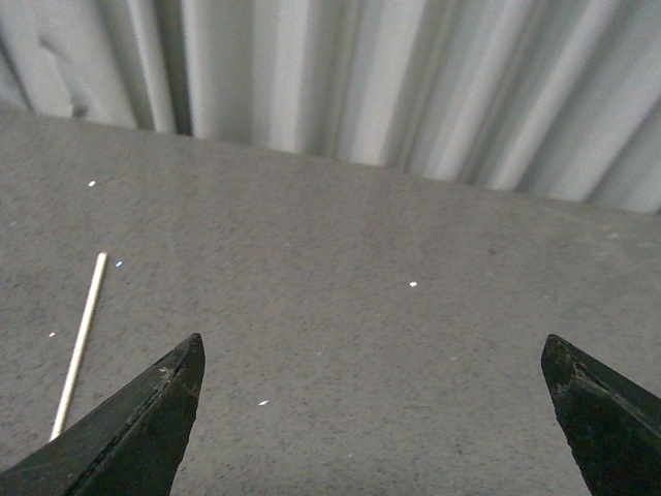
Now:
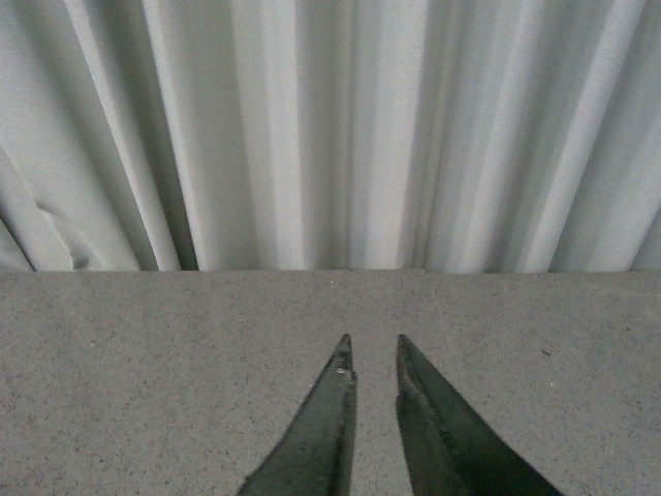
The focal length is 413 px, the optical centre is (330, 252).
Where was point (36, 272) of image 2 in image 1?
[35, 113]
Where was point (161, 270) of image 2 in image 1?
[158, 131]
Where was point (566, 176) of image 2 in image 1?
[549, 100]
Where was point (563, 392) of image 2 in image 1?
[497, 281]
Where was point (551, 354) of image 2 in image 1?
[495, 253]
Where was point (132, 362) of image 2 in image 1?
[129, 202]
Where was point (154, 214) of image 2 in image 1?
[157, 71]
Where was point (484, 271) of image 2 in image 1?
[458, 180]
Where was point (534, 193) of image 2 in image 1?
[517, 114]
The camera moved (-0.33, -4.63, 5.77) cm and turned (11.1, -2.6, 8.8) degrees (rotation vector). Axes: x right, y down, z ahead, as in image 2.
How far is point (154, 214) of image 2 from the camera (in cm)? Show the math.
Same point in image 1: (157, 71)
Lens distortion: small
Without the rotation = (157, 71) rotated by (-11.1, 2.6, -8.8) degrees = (170, 186)
Shift in y = 186 − 214 = -28 px
Pixels from centre = 186 − 252 = -66 px
Depth = (focal length × move down − pixels from centre × move ahead) ÷ shift = (413 × (-4.63) − (-66) × 5.77) ÷ (-28) = (-1912.19 − (-380.82)) ÷ (-28) = -1531.37 ÷ (-28) = 54.7 cm
